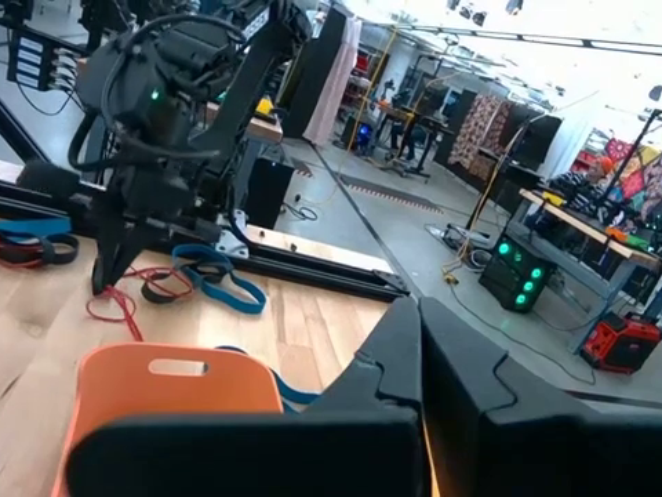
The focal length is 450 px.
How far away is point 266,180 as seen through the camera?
2.550 meters

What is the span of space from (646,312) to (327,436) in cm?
393.7

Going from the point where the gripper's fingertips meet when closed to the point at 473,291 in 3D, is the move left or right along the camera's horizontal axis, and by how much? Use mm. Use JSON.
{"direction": "right", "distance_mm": 1125}

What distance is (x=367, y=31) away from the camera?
5.169 metres

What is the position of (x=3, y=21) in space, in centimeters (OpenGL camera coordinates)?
(-119.6, 83.2, -173.2)

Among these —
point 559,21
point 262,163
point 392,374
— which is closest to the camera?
point 392,374

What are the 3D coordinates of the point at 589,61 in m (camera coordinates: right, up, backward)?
(2.859, 2.070, -4.704)

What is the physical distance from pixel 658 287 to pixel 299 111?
3.743 meters

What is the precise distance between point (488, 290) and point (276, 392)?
3573 mm

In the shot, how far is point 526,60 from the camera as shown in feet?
16.497

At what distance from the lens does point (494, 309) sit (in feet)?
10.952

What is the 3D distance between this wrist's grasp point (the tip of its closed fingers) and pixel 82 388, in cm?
31.2

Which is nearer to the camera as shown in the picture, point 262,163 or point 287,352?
point 287,352

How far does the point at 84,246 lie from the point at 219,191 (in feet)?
0.615

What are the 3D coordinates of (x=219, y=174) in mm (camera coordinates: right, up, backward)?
(-150, 101, -625)

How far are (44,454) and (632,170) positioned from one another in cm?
446.8

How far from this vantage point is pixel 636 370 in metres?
3.182

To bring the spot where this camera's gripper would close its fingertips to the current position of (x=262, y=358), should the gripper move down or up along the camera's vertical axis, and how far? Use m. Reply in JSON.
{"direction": "down", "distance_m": 0.110}

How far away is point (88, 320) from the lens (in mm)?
492

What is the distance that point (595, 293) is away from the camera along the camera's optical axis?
3.140m

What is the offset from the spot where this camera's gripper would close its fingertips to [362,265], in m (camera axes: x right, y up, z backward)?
(0.041, -0.015, -0.751)

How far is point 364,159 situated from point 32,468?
219.61 inches

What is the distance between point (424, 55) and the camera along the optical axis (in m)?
5.247

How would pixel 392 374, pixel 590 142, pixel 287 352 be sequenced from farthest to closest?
pixel 590 142
pixel 287 352
pixel 392 374

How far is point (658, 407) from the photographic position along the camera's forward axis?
2786 mm

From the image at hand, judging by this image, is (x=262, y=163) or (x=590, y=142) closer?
(x=262, y=163)

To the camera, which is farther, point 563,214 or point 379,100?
point 379,100
